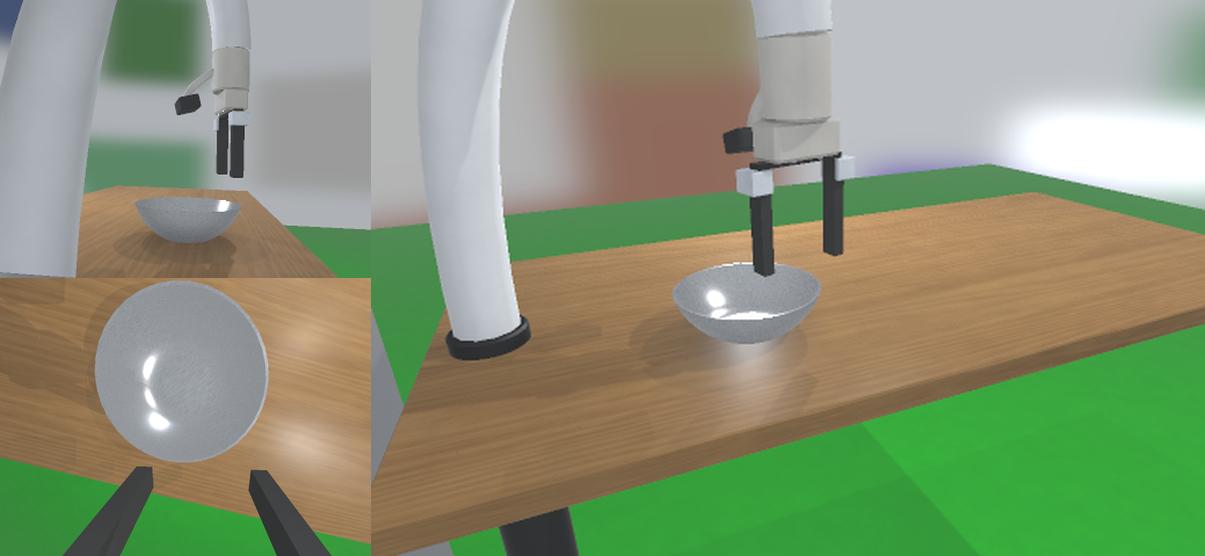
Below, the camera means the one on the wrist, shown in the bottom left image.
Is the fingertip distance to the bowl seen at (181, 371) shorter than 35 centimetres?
yes

